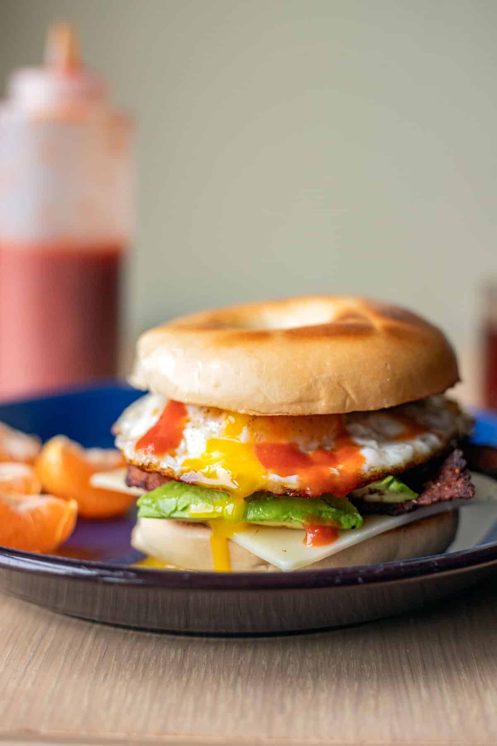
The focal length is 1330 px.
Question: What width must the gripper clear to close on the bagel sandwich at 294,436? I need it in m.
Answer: 0.112 meters

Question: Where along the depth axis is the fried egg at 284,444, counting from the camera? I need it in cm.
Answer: 42.2 centimeters

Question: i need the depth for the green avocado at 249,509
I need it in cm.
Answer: 41.6 centimeters

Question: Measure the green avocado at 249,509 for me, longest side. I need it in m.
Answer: 0.070 meters

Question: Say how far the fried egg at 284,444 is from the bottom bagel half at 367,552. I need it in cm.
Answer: 4.2 centimeters

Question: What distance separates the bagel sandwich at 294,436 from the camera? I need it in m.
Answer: 0.426 meters

